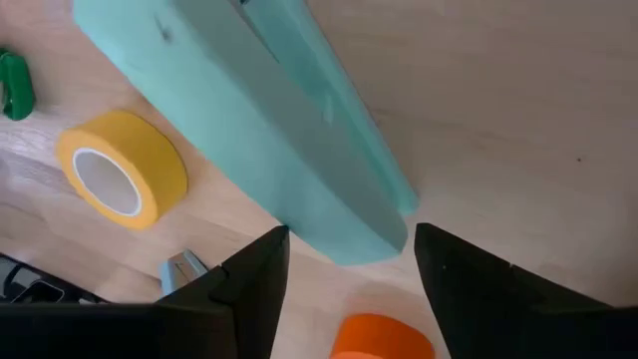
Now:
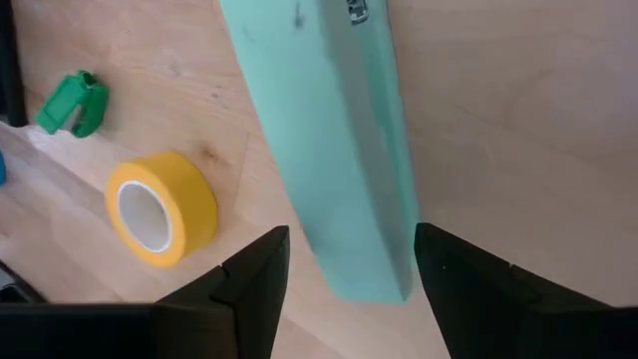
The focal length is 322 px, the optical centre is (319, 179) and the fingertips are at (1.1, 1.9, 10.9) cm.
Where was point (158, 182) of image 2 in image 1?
[108, 146]
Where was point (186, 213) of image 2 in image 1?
[149, 175]
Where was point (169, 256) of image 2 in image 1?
[144, 219]
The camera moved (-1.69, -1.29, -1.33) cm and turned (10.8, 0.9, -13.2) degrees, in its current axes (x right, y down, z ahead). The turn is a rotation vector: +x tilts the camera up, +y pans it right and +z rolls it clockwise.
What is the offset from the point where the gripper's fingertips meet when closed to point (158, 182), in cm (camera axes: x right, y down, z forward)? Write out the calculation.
In image 1: (108, 146)
Lens distortion: small
With the camera's turn undone = (108, 146) rotated by (-10.8, -0.9, 13.2) degrees = (110, 159)
Disparity in x = 110 - 158 = -48 px
Pixels from centre = 110 - 319 = -209 px
Depth = (focal length * move right - pixels from centre * move ahead) / disparity = (322 * (-1.69) - (-209) * (-1.33)) / (-48) = (-544.18 - 277.97) / (-48) = -822.15 / (-48) = 17.1 cm
Right of the camera ≈ -8.7 cm
Down from the camera ≈ 0.2 cm
From the fingertips = (right, down, depth) - fingertips = (-8.7, 0.2, 17.1) - (1.1, 1.9, 10.9) = (-9.8, -1.7, 6.2) cm
Between the fingers? no
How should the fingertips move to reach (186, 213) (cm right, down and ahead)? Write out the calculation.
In image 1: (149, 175)
Lens distortion: small
With the camera's turn undone = (149, 175) rotated by (-10.8, -0.9, 13.2) degrees = (140, 196)
Disparity in x = 140 - 186 = -46 px
Pixels from centre = 140 - 319 = -179 px
Depth = (focal length * move right - pixels from centre * move ahead) / disparity = (322 * (-1.69) - (-179) * (-1.33)) / (-46) = (-544.18 - 238.07) / (-46) = -782.25 / (-46) = 17.0 cm
Right of the camera = (x - centre x) * depth / focal length = (186 - 319) * 17.0 / 322 = -7.0 cm
Down from the camera = (y - centre y) * depth / focal length = (213 - 179) * 17.0 / 322 = 1.8 cm
From the fingertips = (right, down, depth) - fingertips = (-7.0, 1.8, 17.0) - (1.1, 1.9, 10.9) = (-8.1, -0.1, 6.1) cm
Between the fingers? no
